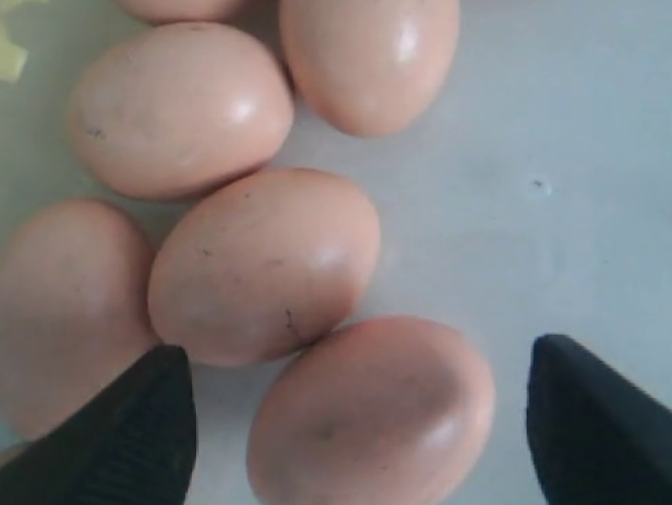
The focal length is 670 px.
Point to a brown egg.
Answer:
(373,434)

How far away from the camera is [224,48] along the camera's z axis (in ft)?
0.503

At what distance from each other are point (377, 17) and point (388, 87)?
15 millimetres

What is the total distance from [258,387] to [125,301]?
0.047m

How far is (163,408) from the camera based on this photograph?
0.105 m

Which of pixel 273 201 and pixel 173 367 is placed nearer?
pixel 173 367

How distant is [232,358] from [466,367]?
0.168 feet

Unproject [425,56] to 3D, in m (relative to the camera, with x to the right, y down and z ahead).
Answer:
(0.020, -0.044, 0.148)

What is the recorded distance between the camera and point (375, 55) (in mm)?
144

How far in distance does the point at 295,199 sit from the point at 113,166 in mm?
46

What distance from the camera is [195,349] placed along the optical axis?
15.2 centimetres

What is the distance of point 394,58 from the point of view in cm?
14.5

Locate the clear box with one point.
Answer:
(627, 146)

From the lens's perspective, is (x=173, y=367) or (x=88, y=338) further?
(x=88, y=338)

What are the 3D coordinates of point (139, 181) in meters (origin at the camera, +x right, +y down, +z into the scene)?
(-0.046, -0.017, 0.160)

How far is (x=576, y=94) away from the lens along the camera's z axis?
17.7 centimetres

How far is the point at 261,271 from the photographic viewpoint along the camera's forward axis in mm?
144

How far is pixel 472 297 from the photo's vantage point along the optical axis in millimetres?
182
